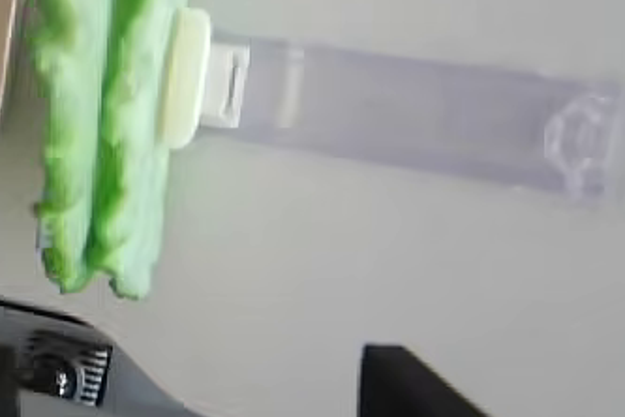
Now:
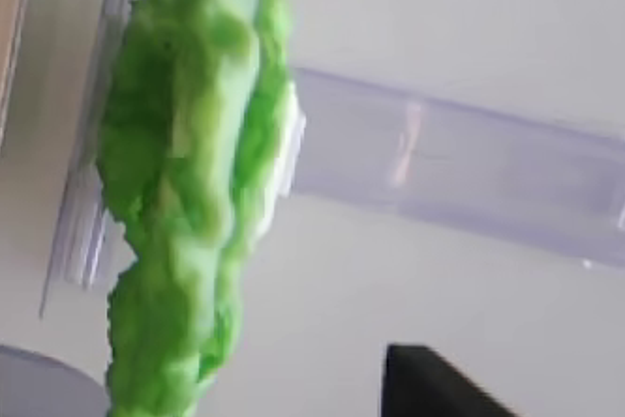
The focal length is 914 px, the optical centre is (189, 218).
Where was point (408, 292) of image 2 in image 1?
[362, 229]
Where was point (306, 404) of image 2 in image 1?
[281, 342]
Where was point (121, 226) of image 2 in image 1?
hidden
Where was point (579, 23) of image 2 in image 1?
out of view
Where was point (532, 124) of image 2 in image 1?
[453, 68]
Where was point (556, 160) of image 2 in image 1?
[480, 98]
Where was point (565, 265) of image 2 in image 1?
[502, 195]
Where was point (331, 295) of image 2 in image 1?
[294, 237]
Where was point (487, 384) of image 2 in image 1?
[444, 313]
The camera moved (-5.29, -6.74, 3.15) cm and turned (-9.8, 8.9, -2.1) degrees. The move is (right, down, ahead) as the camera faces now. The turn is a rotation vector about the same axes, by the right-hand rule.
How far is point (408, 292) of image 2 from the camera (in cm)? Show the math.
Match in image 1: (362, 229)
Lens distortion: small
With the camera's turn undone = (362, 229) rotated by (9.8, -8.9, 2.1) degrees = (221, 76)
Shift in y = 76 − 292 = -216 px
Pixels from centre = 76 − 218 = -142 px
Depth = (focal length × move down − pixels from centre × move ahead) / shift = (914 × (-6.74) − (-142) × 3.15) / (-216) = (-6160.36 − (-447.3)) / (-216) = -5713.06 / (-216) = 26.4 cm
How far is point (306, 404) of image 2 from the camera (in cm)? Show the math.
Match in image 1: (281, 342)
Lens distortion: small
With the camera's turn undone = (281, 342) rotated by (9.8, -8.9, 2.1) degrees = (136, 185)
Shift in y = 185 − 404 = -219 px
Pixels from centre = 185 − 218 = -33 px
Depth = (focal length × move down − pixels from centre × move ahead) / shift = (914 × (-6.74) − (-33) × 3.15) / (-219) = (-6160.36 − (-103.95)) / (-219) = -6056.41 / (-219) = 27.7 cm
